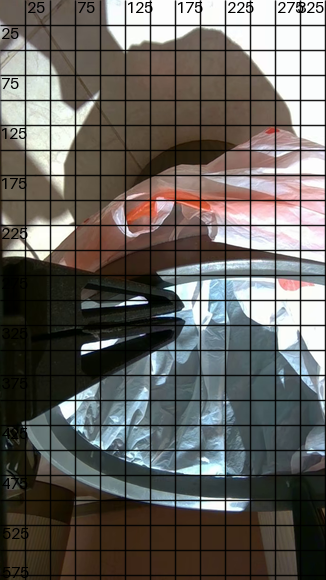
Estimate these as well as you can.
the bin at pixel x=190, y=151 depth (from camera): 33cm.
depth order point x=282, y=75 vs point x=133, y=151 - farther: Point x=133, y=151.
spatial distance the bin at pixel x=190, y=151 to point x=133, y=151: 7cm.
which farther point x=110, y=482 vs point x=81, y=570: Point x=81, y=570.
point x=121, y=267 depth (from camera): 12cm.
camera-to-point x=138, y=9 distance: 27cm.
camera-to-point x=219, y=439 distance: 26cm.
